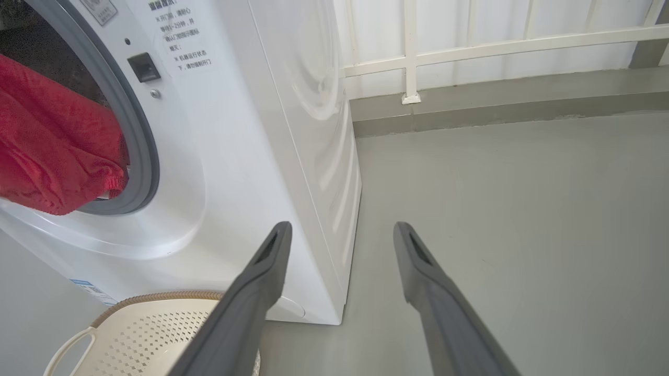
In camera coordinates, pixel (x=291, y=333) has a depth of 51 centimetres.
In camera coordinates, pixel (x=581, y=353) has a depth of 39 centimetres.
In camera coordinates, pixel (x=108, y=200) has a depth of 36 centimetres.
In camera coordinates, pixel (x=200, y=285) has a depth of 45 centimetres.
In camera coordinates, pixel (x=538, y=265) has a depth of 51 centimetres.
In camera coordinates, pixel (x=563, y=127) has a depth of 86 centimetres.
